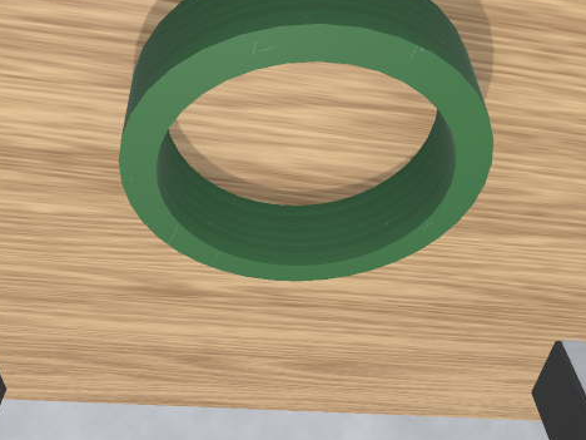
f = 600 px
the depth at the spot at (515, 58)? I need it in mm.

156

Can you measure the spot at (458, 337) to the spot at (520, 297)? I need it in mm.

40

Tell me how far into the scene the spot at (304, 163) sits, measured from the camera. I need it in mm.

184

